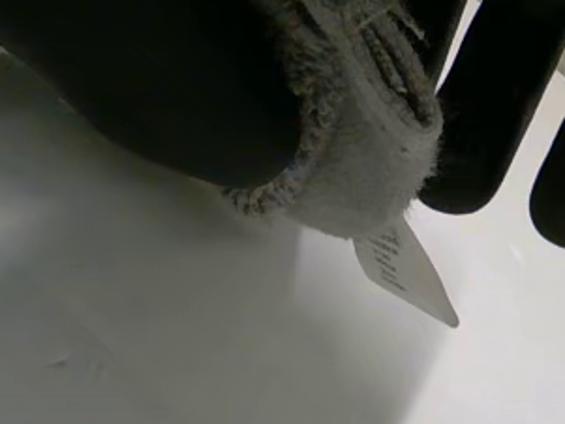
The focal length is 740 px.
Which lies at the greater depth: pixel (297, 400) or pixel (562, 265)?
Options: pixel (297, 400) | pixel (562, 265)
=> pixel (562, 265)
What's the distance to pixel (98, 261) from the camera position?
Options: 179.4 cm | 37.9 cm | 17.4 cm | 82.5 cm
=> 17.4 cm
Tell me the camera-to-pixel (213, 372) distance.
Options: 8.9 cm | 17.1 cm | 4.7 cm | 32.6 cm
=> 17.1 cm
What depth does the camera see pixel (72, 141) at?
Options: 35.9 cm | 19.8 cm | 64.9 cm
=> 19.8 cm
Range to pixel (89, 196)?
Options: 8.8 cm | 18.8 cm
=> 18.8 cm
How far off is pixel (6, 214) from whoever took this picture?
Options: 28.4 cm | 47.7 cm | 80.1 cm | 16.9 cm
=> 16.9 cm
